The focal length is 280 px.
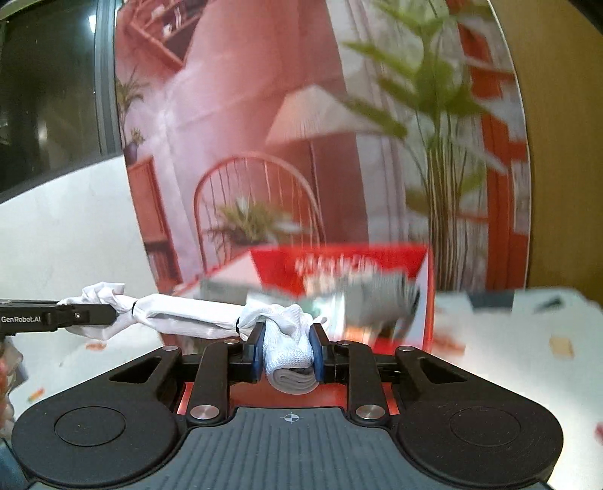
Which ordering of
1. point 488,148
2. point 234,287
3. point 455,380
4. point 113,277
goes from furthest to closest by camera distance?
1. point 113,277
2. point 488,148
3. point 234,287
4. point 455,380

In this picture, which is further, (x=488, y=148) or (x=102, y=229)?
(x=102, y=229)

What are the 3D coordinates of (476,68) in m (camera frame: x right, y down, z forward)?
(0.384, -0.399, 0.372)

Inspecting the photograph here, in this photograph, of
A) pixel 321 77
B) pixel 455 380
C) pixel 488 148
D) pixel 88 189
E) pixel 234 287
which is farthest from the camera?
pixel 88 189

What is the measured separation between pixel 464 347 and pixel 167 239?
3.037ft

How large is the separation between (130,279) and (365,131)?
1148mm

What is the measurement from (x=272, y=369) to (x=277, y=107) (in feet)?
2.116

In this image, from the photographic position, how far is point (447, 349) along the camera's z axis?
0.328 meters

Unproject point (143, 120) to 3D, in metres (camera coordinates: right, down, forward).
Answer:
(-0.505, -0.496, 0.792)

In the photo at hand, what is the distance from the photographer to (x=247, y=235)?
0.779 m

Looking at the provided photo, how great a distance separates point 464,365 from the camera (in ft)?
0.951

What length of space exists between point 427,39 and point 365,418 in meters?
0.665

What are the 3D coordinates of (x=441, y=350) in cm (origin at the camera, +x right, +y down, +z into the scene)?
(20.8, 11.9, 33.1)

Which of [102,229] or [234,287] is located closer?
[234,287]

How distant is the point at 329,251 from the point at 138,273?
1.073 metres

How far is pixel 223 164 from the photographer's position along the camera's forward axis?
2.381ft

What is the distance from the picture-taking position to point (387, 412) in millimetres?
56

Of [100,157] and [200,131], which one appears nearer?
[200,131]

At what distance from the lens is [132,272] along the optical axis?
3.811ft

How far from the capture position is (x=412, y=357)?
0.082 m

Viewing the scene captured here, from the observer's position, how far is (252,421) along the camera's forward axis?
0.055m

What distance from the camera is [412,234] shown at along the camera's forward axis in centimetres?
58.3

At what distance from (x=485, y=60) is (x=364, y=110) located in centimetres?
31.0
